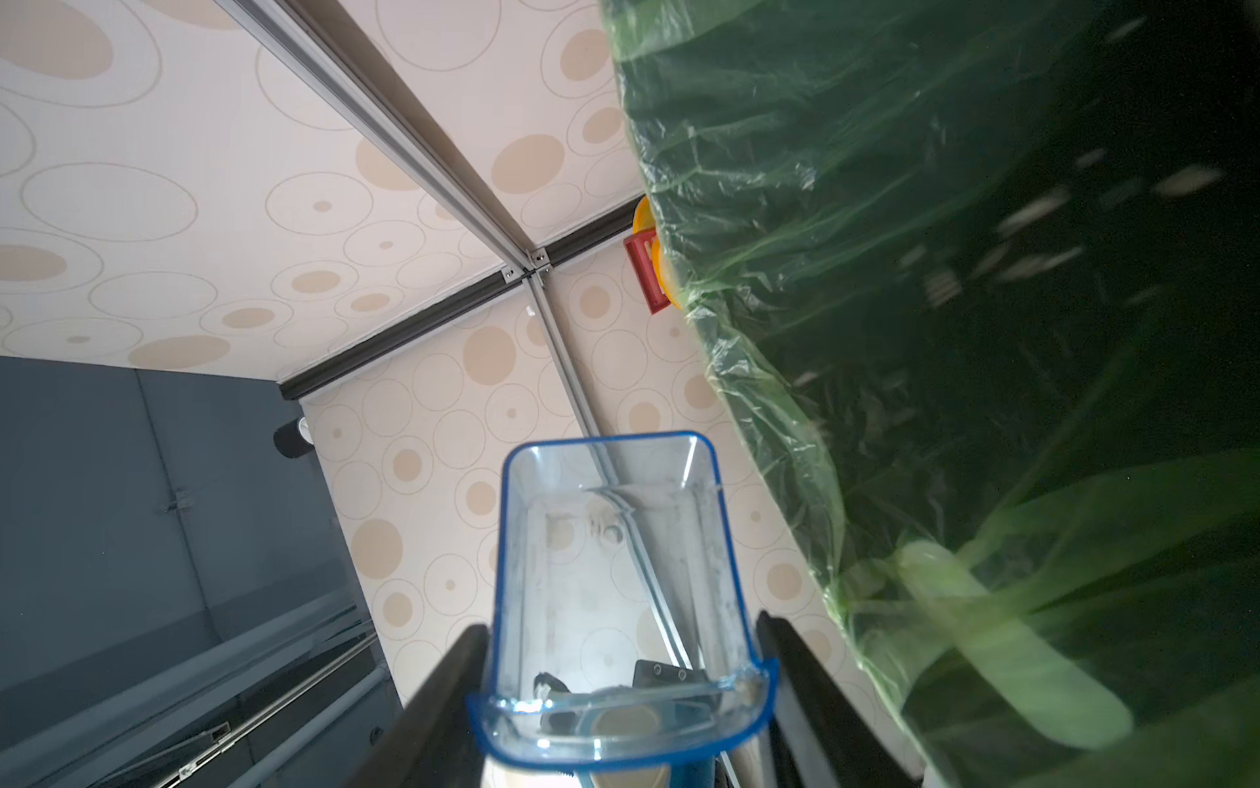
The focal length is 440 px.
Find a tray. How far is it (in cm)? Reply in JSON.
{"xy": [614, 581], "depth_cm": 11.1}
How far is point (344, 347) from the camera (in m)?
0.83
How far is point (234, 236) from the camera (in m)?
0.49
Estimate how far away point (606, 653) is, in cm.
10.1
